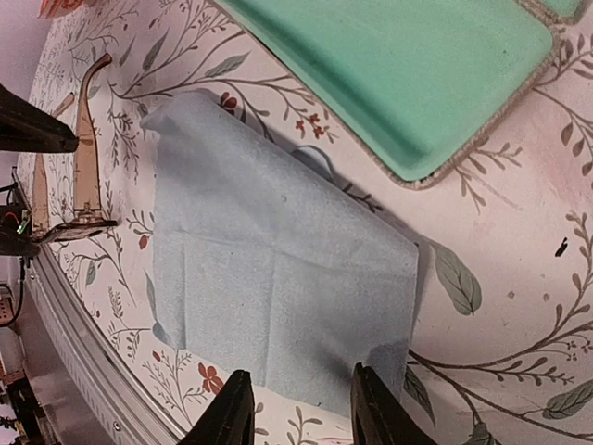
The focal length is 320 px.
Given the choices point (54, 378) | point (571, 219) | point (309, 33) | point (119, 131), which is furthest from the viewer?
point (54, 378)

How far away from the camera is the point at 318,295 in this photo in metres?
0.109

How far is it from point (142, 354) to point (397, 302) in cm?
16.9

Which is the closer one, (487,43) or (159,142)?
(487,43)

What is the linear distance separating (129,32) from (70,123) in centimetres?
12.4

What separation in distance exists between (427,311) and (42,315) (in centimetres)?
47.3

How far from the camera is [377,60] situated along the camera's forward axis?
9.5 centimetres

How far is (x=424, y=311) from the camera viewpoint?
0.091 meters

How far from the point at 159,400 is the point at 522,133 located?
0.233 metres

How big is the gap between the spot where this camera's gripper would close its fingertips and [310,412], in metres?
0.032

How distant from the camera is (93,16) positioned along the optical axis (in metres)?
0.248

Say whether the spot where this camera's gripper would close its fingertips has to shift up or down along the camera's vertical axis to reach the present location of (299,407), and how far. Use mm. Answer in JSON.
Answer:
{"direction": "down", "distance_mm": 25}

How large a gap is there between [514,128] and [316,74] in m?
0.066

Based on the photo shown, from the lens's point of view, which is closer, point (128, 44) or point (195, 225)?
point (195, 225)

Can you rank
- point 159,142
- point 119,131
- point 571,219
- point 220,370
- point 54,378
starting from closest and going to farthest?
point 571,219, point 220,370, point 159,142, point 119,131, point 54,378

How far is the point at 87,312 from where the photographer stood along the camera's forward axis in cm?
22.7

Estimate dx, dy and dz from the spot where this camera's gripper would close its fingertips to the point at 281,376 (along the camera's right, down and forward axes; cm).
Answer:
(-0.8, 1.2, 2.6)

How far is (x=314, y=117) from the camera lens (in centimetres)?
11.0

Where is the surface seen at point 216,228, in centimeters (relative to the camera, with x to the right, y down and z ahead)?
(-3.6, 0.3, 13.6)

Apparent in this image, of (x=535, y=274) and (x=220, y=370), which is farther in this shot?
(x=220, y=370)

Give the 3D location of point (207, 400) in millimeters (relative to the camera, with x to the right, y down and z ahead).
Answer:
(-48, 96, 145)

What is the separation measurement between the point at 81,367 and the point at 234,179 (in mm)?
283

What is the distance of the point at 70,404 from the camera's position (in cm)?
29.5

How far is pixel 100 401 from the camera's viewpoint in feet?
0.740

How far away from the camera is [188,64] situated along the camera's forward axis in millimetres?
148

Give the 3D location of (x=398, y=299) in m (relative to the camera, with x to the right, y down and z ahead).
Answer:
(0.032, 0.025, 0.094)

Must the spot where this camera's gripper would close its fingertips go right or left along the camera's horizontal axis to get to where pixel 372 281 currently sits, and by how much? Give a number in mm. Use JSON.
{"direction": "right", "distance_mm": 22}
